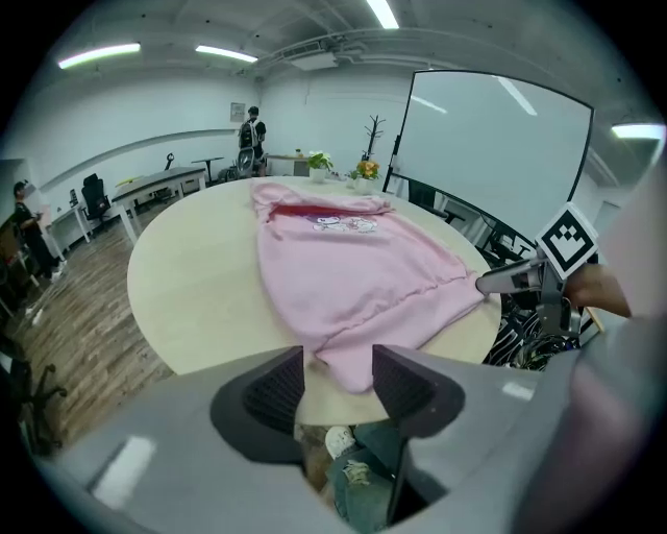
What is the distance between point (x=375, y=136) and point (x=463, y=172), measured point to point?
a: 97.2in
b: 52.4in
a
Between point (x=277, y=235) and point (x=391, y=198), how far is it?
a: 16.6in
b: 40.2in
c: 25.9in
c
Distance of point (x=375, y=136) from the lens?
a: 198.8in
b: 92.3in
b
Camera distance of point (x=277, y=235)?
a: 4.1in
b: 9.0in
b
